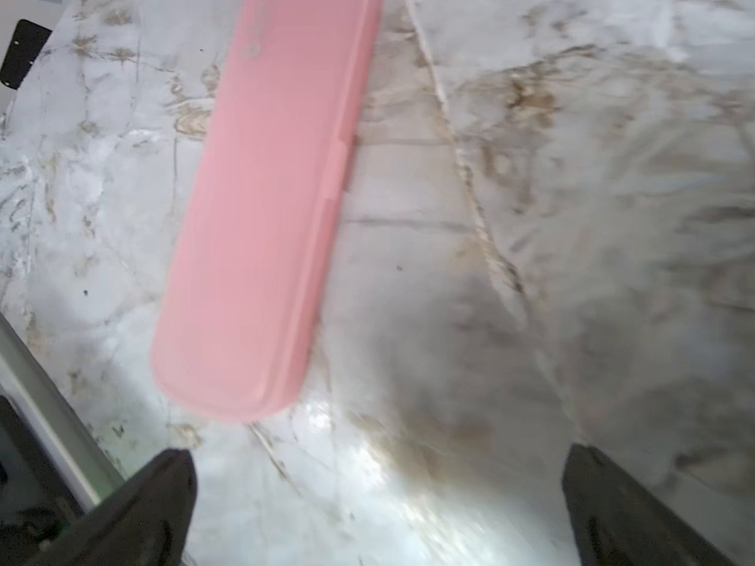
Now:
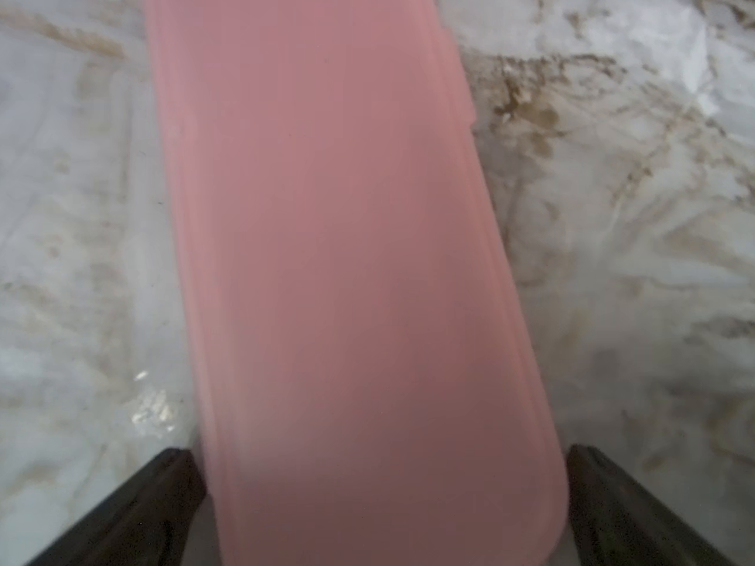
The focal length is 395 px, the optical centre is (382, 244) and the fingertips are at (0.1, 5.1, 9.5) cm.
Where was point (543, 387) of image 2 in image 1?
[565, 281]
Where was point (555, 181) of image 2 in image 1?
[558, 142]
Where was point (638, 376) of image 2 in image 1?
[639, 262]
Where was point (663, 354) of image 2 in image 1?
[659, 243]
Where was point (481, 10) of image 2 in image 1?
[489, 42]
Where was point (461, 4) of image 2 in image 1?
[475, 42]
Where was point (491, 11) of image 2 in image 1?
[497, 40]
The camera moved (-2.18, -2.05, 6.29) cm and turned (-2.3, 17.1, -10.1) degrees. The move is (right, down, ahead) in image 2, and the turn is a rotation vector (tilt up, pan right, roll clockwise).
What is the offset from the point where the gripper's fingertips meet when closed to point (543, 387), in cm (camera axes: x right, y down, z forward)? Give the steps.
Same point in image 1: (565, 281)
Lens distortion: small
Without the rotation = (565, 281) rotated by (2.3, -17.1, 10.1) degrees = (429, 282)
Shift in x = 429 - 543 = -114 px
Pixels from centre = 429 - 382 = 47 px
Depth = (focal length · move right - pixels from centre · move ahead) / shift = (395 · (-2.18) - 47 · 6.29) / (-114) = (-861.1 - 295.63) / (-114) = -1156.73 / (-114) = 10.1 cm
Right of the camera ≈ 4.2 cm
Down from the camera ≈ 3.4 cm
Offset = (right, down, depth) - fingertips = (4.2, 3.4, 10.1) - (0.1, 5.1, 9.5) = (4.1, -1.7, 0.6) cm
Is that point where the fingertips would close? maybe
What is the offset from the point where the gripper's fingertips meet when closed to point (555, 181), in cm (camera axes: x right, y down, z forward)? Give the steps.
Same point in image 1: (558, 142)
Lens distortion: small
Without the rotation = (558, 142) rotated by (2.3, -17.1, 10.1) degrees = (446, 155)
Shift in x = 446 - 555 = -109 px
Pixels from centre = 446 - 382 = 64 px
Depth = (focal length · move right - pixels from centre · move ahead) / shift = (395 · (-2.18) - 64 · 6.29) / (-109) = (-861.1 - 402.56) / (-109) = -1263.66 / (-109) = 11.6 cm
Right of the camera ≈ 5.1 cm
Down from the camera ≈ -1.7 cm
Offset = (right, down, depth) - fingertips = (5.1, -1.7, 11.6) - (0.1, 5.1, 9.5) = (5.0, -6.8, 2.1) cm
Is that point where the fingertips would close? no
